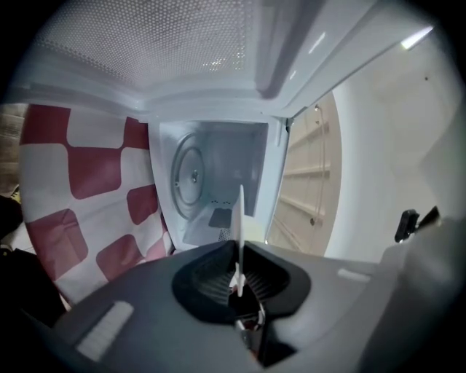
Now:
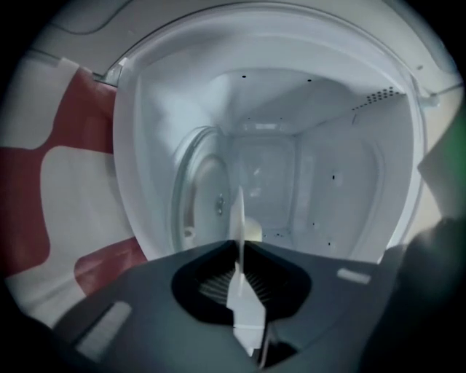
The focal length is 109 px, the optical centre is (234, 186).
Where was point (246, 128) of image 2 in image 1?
[217, 128]
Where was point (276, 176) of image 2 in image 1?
[238, 161]
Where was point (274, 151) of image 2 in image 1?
[238, 144]
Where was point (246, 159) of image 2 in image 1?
[218, 149]
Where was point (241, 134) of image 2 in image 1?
[214, 131]
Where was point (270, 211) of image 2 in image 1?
[234, 186]
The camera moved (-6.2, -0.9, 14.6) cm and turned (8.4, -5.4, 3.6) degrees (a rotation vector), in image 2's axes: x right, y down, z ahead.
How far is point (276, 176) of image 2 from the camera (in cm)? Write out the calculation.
In image 1: (238, 161)
Lens distortion: small
Corrected for the turn = (238, 161) rotated by (-8.4, 5.4, -3.6) degrees = (247, 177)
Parallax in x = 247 - 276 = -29 px
Pixels from centre = 247 - 234 = 13 px
Depth = (focal length × move right - pixels from centre × move ahead) / parallax = (109 × (-6.2) - 13 × 14.6) / (-29) = (-675.8 - 189.8) / (-29) = -865.6 / (-29) = 29.8 cm
